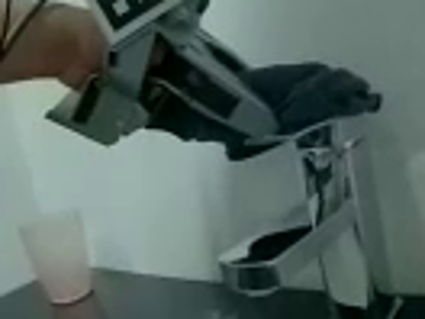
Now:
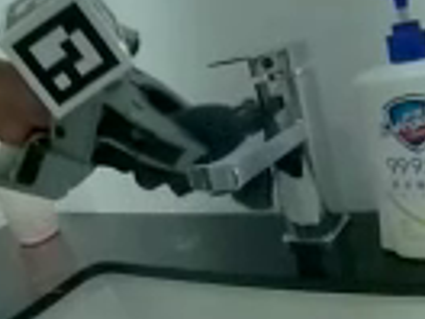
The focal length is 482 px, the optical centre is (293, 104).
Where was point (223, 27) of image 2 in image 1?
hidden
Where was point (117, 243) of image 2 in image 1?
[151, 311]
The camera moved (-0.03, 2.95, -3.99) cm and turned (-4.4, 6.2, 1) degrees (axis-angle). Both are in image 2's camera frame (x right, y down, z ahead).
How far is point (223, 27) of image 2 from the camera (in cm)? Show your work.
In image 1: hidden, so can't triangulate
Estimated depth ≈ 49.6 cm
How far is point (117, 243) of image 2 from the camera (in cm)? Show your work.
In image 1: (151, 311)
Lens distortion: too large to triangulate
Estimated depth ≈ 51.5 cm
